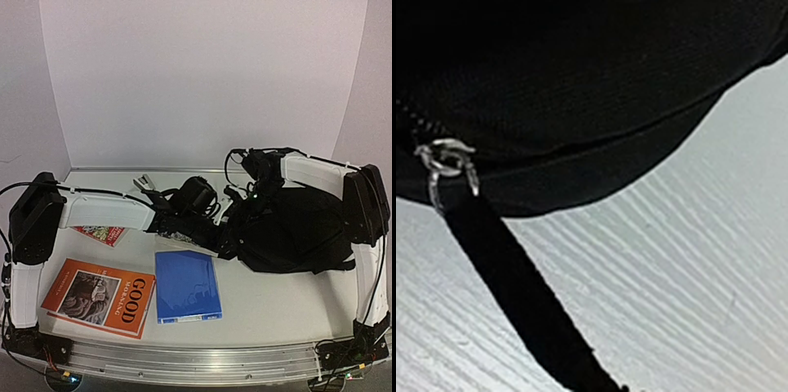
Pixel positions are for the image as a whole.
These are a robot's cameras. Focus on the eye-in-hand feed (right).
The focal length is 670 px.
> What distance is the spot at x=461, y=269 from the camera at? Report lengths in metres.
0.199 m.
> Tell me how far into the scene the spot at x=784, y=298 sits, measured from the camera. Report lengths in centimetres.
25.5 cm.
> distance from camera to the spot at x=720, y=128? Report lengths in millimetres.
249 mm.
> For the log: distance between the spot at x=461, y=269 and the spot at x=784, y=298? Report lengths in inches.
5.1 in.
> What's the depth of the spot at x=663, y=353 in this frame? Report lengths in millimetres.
228 mm.
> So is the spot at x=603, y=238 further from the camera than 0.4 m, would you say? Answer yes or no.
No.
